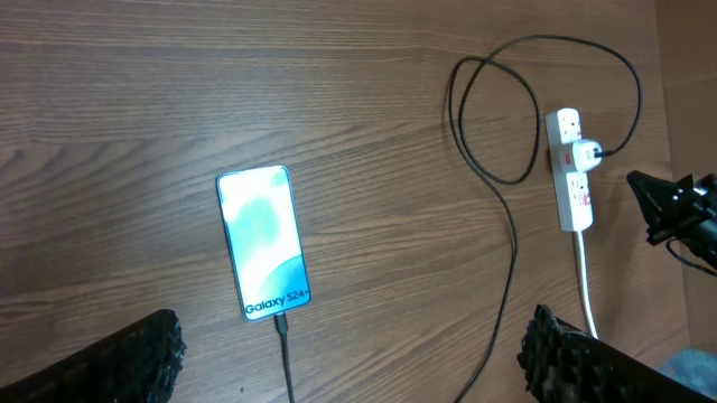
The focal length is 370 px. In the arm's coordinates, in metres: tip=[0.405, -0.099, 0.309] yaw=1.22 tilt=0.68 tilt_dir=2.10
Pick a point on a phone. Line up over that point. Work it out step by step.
Phone: pixel (254, 189)
Going straight down, the gripper lands at: (216, 246)
Gap right in the picture: about 0.037 m
Gap up in the picture: about 0.060 m
Picture right, in the arm's axes = (cos(yaw), sin(yaw)) = (cos(1.22), sin(1.22)) = (0.344, 0.939)
Picture up, in the arm's axes = (-sin(yaw), cos(yaw)) = (-0.939, 0.344)
Move = gap right * picture right + gap up * picture up = 0.037 * (0.344, 0.939) + 0.060 * (-0.939, 0.344) = (-0.044, 0.055) m
Target = tip + move = (0.405, -0.099) + (-0.044, 0.055) = (0.361, -0.044) m
Distance to move = sqrt((-0.044)^2 + 0.055^2) = 0.070 m
Lined up before the move (within 0.02 m)? 0.070 >= 0.02, so no
